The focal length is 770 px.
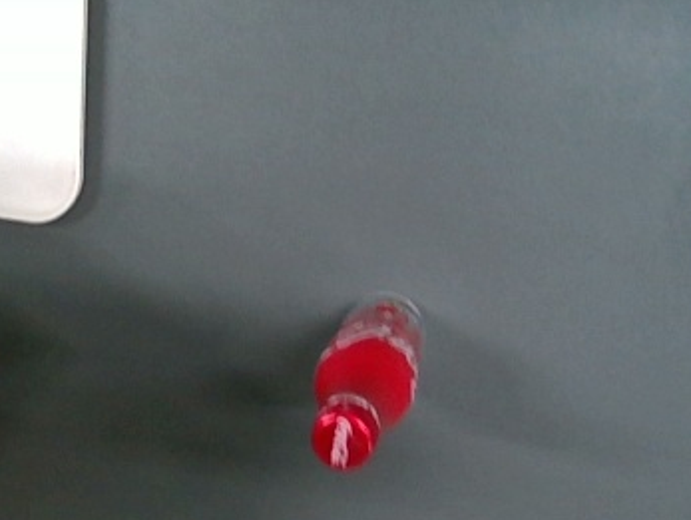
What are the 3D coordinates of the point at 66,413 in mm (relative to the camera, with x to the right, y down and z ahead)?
(-203, 112, 547)

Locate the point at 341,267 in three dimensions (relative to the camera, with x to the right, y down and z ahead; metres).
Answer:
(-0.003, 0.006, 0.502)

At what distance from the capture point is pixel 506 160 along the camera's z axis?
477mm

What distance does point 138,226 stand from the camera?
0.518 metres

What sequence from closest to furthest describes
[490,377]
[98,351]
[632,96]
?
1. [632,96]
2. [490,377]
3. [98,351]

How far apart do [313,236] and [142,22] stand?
0.561 ft

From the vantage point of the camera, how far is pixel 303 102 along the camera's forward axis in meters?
0.489

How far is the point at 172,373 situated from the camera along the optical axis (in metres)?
0.530

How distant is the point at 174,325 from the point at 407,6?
25.4 centimetres

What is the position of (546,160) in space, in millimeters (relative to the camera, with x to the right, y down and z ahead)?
(122, -59, 473)

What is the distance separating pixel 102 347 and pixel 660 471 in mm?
387

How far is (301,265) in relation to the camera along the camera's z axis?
19.89 inches

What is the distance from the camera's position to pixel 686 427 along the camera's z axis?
0.484 metres

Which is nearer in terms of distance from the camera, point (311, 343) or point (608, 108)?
point (608, 108)

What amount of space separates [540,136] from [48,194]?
0.322 meters

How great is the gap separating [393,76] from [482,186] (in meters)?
0.086

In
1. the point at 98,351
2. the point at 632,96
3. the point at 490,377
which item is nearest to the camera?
the point at 632,96

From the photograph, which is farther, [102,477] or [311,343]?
[102,477]

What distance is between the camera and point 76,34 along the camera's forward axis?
0.503 m

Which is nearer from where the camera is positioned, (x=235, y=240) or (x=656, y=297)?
(x=656, y=297)

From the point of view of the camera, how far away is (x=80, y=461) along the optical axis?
21.75 inches

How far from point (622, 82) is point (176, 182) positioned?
0.282 metres

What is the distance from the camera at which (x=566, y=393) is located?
1.616 feet
